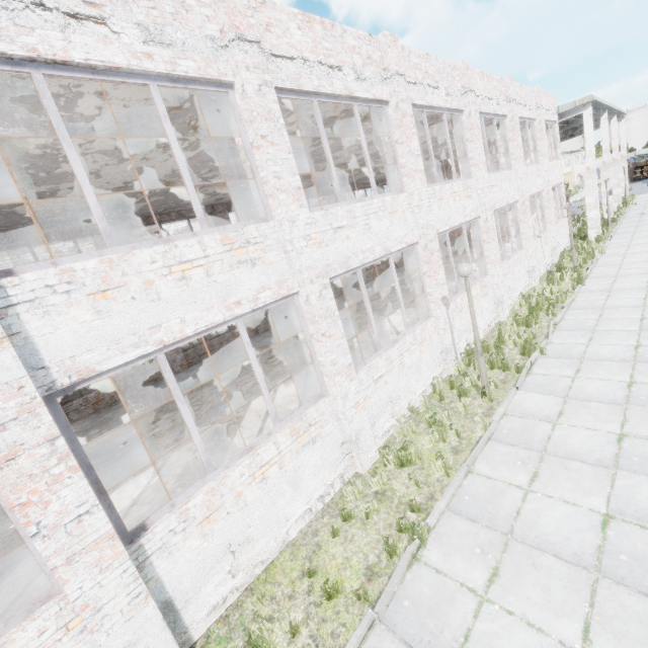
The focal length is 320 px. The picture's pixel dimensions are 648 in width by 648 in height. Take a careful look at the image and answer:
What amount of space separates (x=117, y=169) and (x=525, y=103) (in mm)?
17728

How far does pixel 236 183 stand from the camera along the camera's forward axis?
1286 centimetres

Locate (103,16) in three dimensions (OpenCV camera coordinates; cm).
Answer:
(-272, -380, 400)

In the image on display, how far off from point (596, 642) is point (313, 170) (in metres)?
15.6

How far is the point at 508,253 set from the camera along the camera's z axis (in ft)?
60.8

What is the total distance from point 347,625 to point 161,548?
2.69 m

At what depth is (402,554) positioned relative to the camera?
197 inches

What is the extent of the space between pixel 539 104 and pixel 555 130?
4606mm

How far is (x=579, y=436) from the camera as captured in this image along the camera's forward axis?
617cm

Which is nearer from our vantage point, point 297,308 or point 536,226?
point 297,308

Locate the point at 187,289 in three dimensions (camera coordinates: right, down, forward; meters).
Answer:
(-1.95, -0.50, 4.64)

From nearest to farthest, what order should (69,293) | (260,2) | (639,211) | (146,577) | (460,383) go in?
(69,293) < (146,577) < (260,2) < (460,383) < (639,211)

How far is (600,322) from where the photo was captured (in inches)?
400

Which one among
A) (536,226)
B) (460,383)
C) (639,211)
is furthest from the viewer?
(639,211)

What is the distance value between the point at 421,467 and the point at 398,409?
169cm

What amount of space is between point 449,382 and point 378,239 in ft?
14.3

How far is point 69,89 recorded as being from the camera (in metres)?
4.71

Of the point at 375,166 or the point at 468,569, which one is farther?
the point at 375,166

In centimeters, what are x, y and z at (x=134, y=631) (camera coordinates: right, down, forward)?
(-232, 376, 396)

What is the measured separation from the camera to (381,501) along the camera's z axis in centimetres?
605

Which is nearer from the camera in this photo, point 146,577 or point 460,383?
point 146,577

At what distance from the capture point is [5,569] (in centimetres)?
543

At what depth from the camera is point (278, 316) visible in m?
18.1
